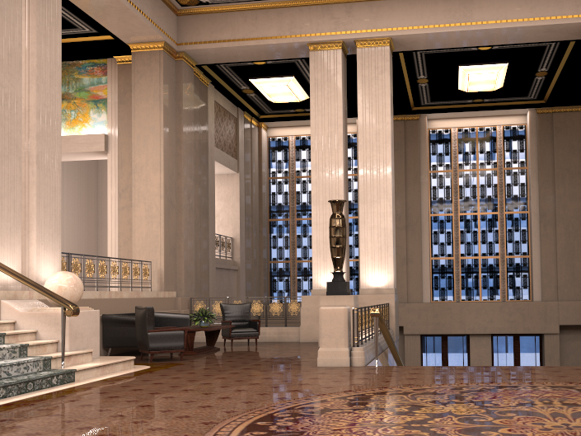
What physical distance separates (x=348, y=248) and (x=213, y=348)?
4109mm

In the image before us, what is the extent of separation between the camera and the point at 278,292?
22971 millimetres

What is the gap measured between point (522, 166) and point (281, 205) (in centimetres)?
754

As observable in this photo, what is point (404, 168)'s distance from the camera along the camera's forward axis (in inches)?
859

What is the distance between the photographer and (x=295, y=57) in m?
16.7

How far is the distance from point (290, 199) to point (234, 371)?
1403cm

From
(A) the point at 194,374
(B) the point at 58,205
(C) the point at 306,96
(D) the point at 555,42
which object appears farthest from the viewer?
(C) the point at 306,96

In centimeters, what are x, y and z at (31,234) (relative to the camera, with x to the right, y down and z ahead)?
(-374, 25, 1080)

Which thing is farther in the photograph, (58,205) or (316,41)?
(316,41)

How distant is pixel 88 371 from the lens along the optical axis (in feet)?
29.1

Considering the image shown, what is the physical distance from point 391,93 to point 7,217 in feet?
27.7

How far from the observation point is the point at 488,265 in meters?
21.6

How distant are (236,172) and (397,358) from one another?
9.44 metres

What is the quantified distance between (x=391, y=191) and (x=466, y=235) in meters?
7.54

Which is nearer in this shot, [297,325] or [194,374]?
[194,374]

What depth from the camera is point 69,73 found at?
672 inches

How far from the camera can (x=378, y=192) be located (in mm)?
15176

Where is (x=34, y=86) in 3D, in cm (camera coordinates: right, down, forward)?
(-372, -191, 1102)

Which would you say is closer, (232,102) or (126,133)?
(126,133)

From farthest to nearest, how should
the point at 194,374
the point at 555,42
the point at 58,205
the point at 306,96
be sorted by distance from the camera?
the point at 306,96 → the point at 555,42 → the point at 58,205 → the point at 194,374

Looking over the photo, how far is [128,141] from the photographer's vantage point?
16.5 metres

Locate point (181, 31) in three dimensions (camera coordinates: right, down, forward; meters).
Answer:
(-2.35, -4.04, 16.33)

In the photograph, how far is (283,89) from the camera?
62.7ft
